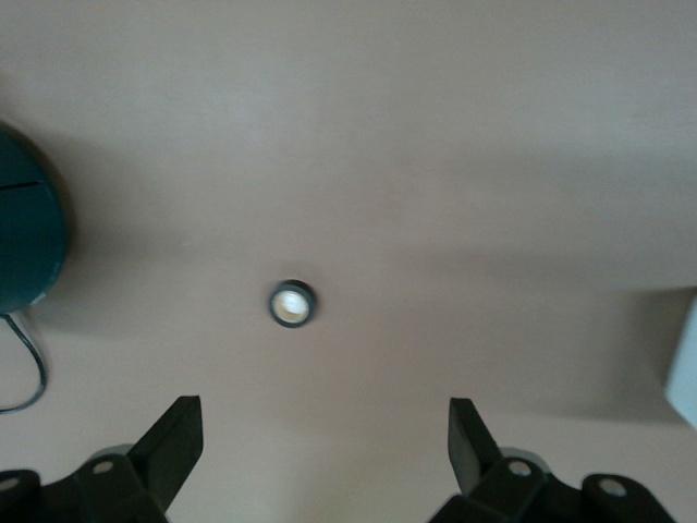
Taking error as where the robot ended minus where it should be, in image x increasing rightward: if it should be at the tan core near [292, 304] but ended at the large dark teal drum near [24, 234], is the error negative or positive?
Negative
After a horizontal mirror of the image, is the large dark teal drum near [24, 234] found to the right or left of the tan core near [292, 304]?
Right
